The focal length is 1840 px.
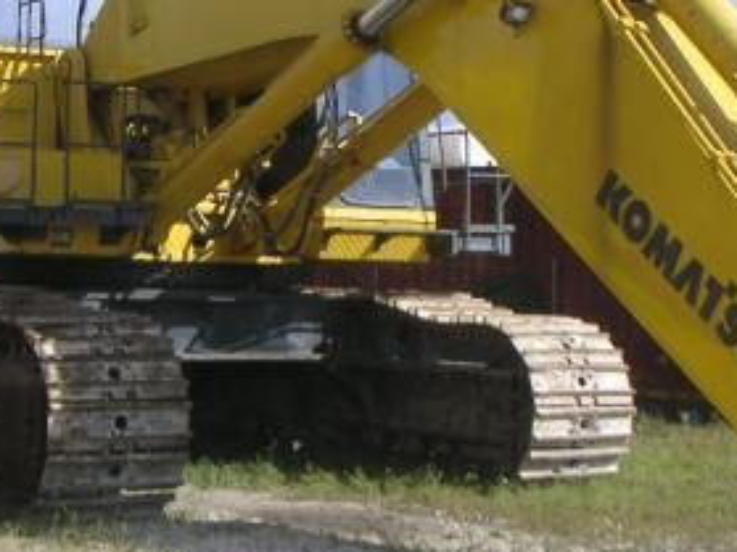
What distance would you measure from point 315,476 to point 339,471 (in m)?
0.37

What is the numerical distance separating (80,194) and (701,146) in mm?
4290

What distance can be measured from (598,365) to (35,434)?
3.31 meters

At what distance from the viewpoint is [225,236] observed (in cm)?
1065

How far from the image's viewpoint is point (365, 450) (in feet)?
37.4

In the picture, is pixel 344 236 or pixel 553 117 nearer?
pixel 553 117

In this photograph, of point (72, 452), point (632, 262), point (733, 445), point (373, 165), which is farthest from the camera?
point (733, 445)

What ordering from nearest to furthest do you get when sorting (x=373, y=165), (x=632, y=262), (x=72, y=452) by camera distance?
(x=632, y=262), (x=72, y=452), (x=373, y=165)

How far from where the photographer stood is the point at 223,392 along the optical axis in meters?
12.0

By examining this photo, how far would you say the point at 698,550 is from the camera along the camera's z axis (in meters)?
8.43

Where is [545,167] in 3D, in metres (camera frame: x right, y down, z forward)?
(0.73, -0.44, 7.53)

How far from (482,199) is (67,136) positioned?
14.7 ft

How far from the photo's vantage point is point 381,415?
11.2 meters

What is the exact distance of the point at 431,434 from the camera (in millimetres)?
10813

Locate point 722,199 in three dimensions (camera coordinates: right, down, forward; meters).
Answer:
(1.32, -0.29, 6.86)

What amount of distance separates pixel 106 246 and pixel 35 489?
1892mm

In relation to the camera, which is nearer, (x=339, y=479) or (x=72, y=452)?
(x=72, y=452)

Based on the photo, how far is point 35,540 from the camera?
8220 millimetres

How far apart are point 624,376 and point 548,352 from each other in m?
0.55

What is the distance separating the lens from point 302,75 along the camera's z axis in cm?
880

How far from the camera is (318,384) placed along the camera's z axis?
1168 centimetres

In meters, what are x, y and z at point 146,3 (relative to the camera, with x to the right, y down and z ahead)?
(-1.22, -1.49, 10.04)

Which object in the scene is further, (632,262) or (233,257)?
(233,257)
